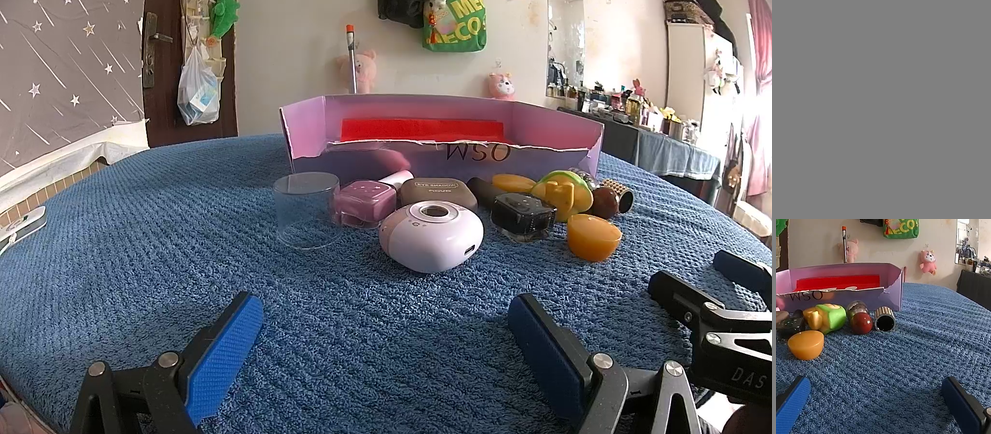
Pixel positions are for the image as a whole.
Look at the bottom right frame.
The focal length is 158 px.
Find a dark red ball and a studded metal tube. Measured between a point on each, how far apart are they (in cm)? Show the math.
Dark red ball: pixel (861, 323), depth ≈ 17.7 cm
Studded metal tube: pixel (885, 322), depth ≈ 18.8 cm
Offset across the image ≈ 2.7 cm
Depth offset = 18.8 − 17.7 = 1.1 cm
Distance = √(offset across the image² + depth offset²) = √(2.7² + 1.1²) = 2.9 cm
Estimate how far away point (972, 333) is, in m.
0.184
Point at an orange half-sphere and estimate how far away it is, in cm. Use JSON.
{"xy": [806, 344], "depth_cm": 13.6}
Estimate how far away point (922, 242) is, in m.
1.294
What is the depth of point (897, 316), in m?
0.235
